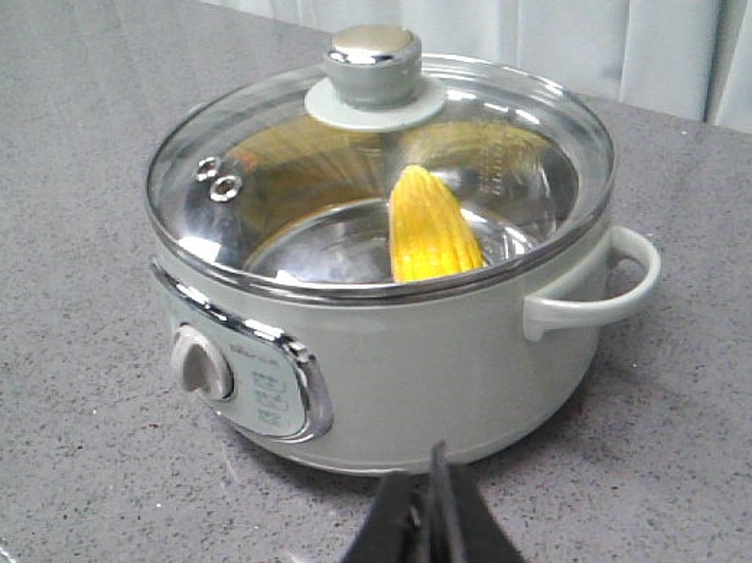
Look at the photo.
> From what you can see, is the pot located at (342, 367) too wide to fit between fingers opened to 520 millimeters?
No.
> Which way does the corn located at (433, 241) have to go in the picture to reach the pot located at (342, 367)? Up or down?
Down.
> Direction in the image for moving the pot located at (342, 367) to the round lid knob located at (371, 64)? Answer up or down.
Up.
